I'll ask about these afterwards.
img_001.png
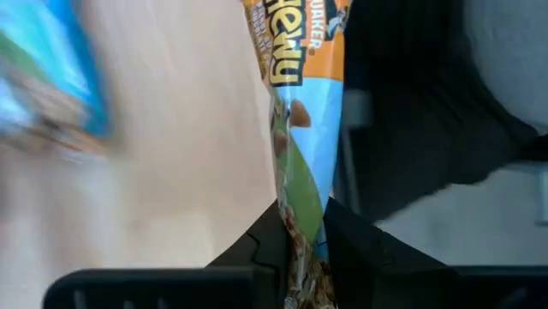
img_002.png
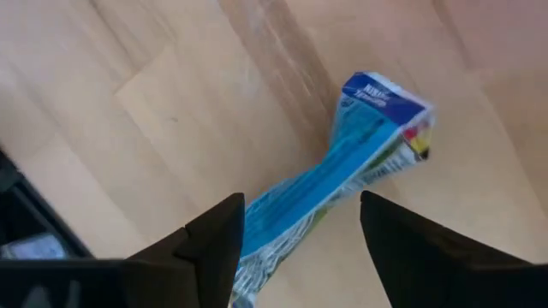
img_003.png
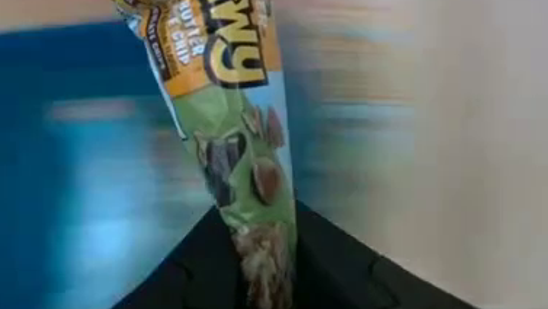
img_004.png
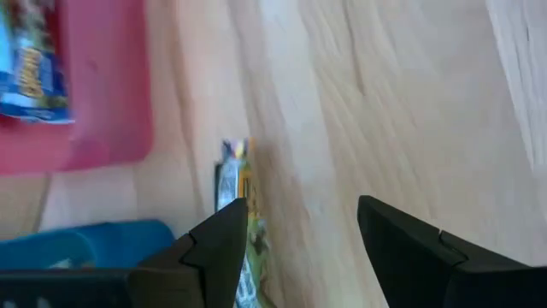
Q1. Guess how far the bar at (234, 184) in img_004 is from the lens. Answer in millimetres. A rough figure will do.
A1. 146

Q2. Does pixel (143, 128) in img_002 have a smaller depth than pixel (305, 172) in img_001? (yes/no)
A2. No

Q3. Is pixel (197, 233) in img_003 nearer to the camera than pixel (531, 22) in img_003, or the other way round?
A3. pixel (197, 233) in img_003

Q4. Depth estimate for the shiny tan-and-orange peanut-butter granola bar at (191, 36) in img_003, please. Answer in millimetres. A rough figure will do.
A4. 82

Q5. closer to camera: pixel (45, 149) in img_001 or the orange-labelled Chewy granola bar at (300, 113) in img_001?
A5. orange-labelled Chewy granola bar at (300, 113) in img_001

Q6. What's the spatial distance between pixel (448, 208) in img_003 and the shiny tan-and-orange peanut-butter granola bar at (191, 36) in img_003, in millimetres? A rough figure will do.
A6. 171

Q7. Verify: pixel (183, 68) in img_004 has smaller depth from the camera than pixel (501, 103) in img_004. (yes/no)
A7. No

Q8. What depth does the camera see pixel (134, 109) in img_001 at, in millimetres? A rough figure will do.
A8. 176

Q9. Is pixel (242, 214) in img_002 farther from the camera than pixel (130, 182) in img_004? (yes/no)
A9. No

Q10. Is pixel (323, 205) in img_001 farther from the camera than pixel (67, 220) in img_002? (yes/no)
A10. No

